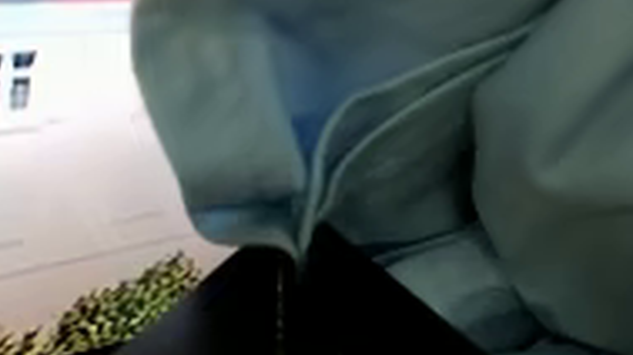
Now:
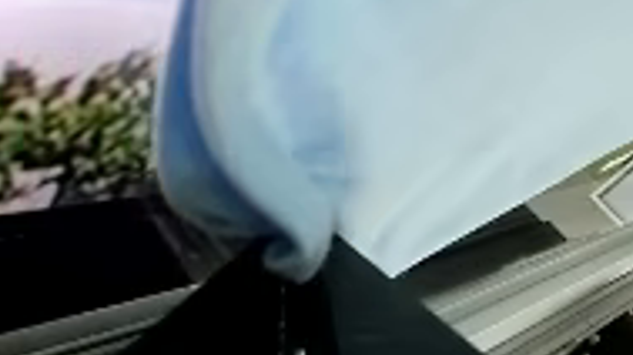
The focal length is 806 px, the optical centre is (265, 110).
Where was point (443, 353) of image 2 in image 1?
on the gripper
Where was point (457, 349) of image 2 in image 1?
on the gripper
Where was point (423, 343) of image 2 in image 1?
on the gripper
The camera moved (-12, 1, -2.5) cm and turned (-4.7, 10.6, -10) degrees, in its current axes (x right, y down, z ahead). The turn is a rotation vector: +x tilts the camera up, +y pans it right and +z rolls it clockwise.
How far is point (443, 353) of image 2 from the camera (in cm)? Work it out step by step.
Match in image 1: it moves with the camera, so can't triangulate
Depth ≈ 11.1 cm
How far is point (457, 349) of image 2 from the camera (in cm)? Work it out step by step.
Match in image 1: it moves with the camera, so can't triangulate
Depth ≈ 11.3 cm
